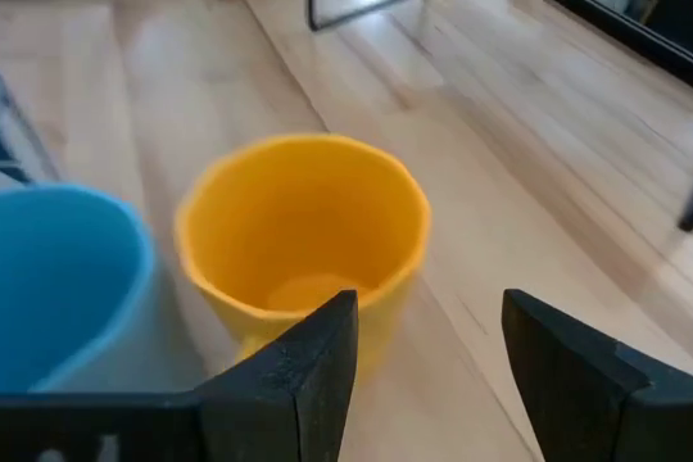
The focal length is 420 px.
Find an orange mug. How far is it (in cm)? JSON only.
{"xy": [303, 238], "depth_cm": 21.2}
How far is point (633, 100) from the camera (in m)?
0.410
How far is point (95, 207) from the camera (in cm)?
15.0
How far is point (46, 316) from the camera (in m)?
0.177
